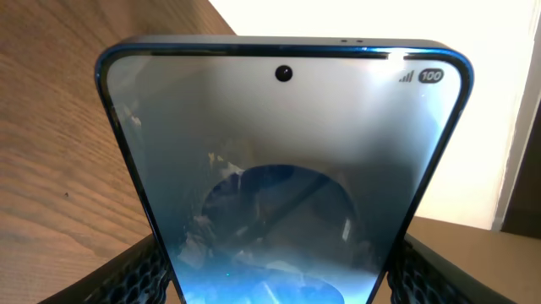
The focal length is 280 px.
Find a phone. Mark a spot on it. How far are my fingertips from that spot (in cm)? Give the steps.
Where the fingertips would meet: at (269, 249), depth: about 9.5 cm
Phone: at (282, 132), depth: about 6.3 cm
Ahead = object depth - fingertip depth = 6.3 - 9.5 = -3.2 cm
Right of the fingertips: about 0.3 cm
Down from the fingertips: about -3.8 cm
Total distance = sqrt(ahead^2 + right^2 + down^2) = sqrt((-3.2)^2 + 0.3^2 + (-3.8)^2) = 5.0 cm
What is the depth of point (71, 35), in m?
0.263
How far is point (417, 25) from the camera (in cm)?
31.9
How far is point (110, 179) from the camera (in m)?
0.303
